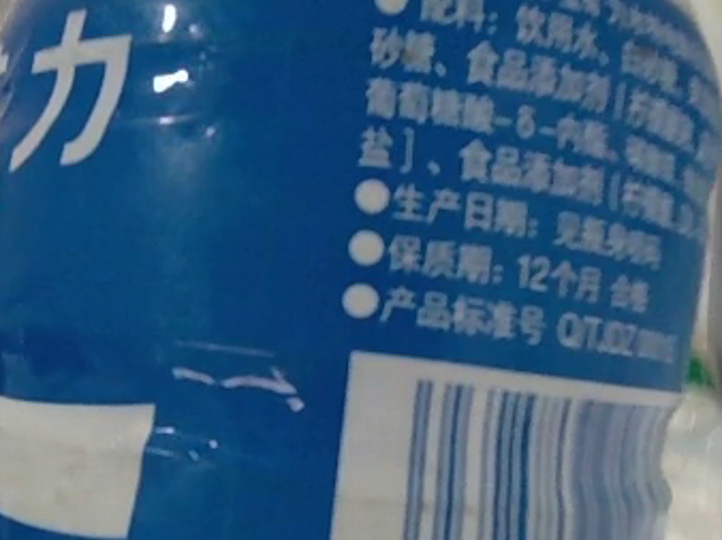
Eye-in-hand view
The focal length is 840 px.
What's the camera's distance to the blue bottle located at (327, 306)?
Answer:
Somewhere near 2.3 inches.
Estimate how far from the lens the point at (676, 368) is.
Answer:
It's roughly 3.0 inches from the lens.
distance camera the point at (221, 33)
Answer:
About 2.4 inches.
Where along the depth axis is the point at (142, 178), counting from the camera?
Answer:
2.4 inches, roughly.
What depth does the camera see the point at (26, 139) at?
Answer:
I'd estimate 2.6 inches.
